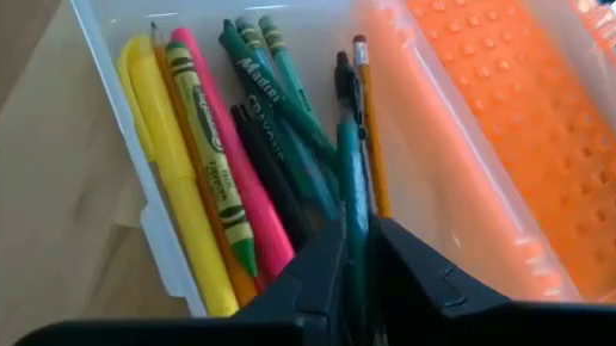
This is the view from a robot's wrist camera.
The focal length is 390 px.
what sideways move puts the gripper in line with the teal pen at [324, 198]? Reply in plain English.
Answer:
The lateral move that lines the hand up with the teal pen at [324, 198] is 8 mm to the left.
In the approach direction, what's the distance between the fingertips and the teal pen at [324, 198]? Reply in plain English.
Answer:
Ignoring sideways offset, the teal pen at [324, 198] is ahead of the fingertips along the gripper's axis by 39 mm.
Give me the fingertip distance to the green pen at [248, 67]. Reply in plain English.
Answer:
The gap between the jaw tips and the green pen at [248, 67] is about 89 mm.
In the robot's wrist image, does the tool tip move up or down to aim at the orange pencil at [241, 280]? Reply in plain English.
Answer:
Pointing the TCP at the orange pencil at [241, 280] means moving it in the image down.
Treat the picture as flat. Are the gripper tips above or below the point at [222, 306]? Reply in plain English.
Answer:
The gripper tips appear above the point at [222, 306] in the picture.
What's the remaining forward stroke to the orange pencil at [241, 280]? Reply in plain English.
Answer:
The forward offset of the orange pencil at [241, 280] from the gripper's fingertips along the gripper's pointing direction is 14 mm.
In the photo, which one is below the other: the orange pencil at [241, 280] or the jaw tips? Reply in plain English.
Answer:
The orange pencil at [241, 280] appears below the jaw tips in the photo.
